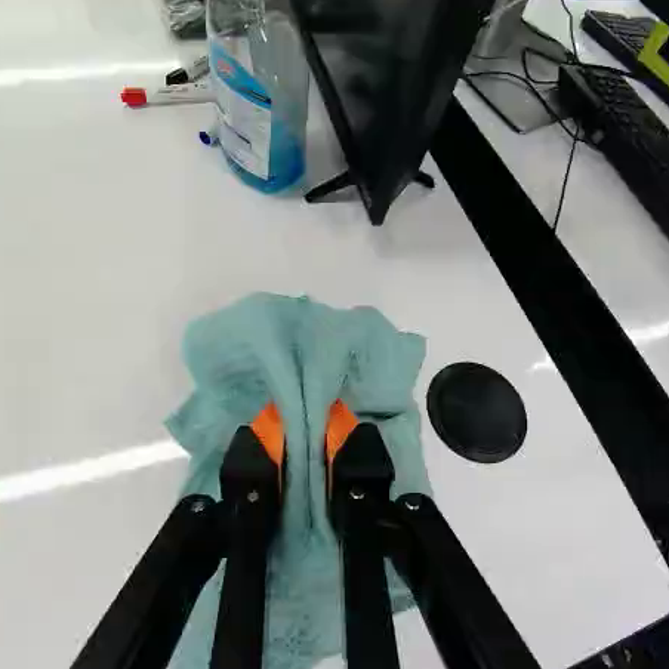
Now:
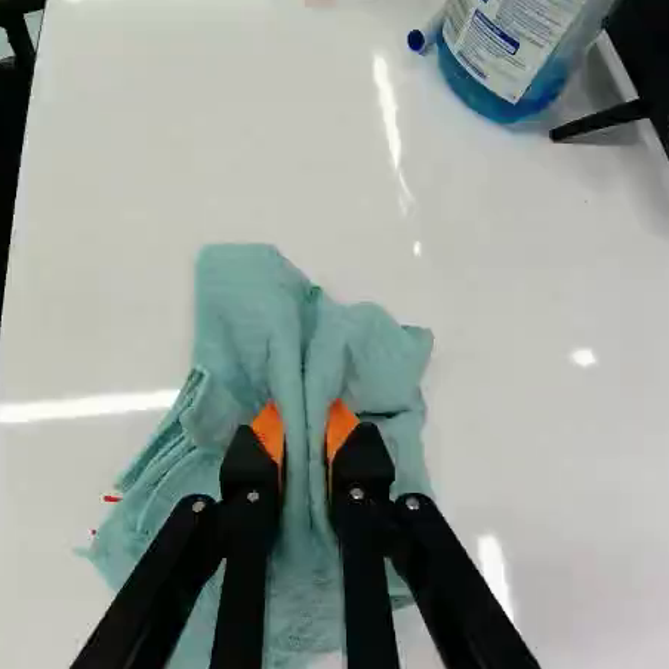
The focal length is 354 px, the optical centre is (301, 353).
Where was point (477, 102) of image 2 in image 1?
[249, 181]
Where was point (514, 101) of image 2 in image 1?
[266, 178]
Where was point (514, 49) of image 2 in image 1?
[249, 145]
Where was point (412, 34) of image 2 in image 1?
[201, 135]
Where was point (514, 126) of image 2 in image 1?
[280, 195]
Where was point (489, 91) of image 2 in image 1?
[249, 172]
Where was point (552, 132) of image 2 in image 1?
[306, 196]
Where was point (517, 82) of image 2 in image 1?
[261, 166]
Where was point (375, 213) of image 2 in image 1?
[167, 266]
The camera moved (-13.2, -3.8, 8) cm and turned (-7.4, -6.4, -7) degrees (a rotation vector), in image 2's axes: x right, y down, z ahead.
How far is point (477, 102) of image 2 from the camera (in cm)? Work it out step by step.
Match in image 1: (249, 181)
Lens distortion: small
With the camera's turn undone = (249, 181) rotated by (7.4, 6.4, 7) degrees = (312, 119)
Disparity in x = 312 - 477 = -165 px
Pixels from centre = 312 - 301 = 11 px
Depth = (focal length × move right - pixels from centre × move ahead) / disparity = (354 × (-13.2) - 11 × 8) / (-165) = (-4672.8 - 88) / (-165) = -4760.8 / (-165) = 28.9 cm
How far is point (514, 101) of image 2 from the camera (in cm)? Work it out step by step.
Match in image 1: (266, 178)
Lens distortion: small
With the camera's turn undone = (266, 178) rotated by (7.4, 6.4, 7) degrees = (331, 116)
Disparity in x = 331 - 514 = -183 px
Pixels from centre = 331 - 301 = 30 px
Depth = (focal length × move right - pixels from centre × move ahead) / disparity = (354 × (-13.2) - 30 × 8) / (-183) = (-4672.8 - 240) / (-183) = -4912.8 / (-183) = 26.8 cm
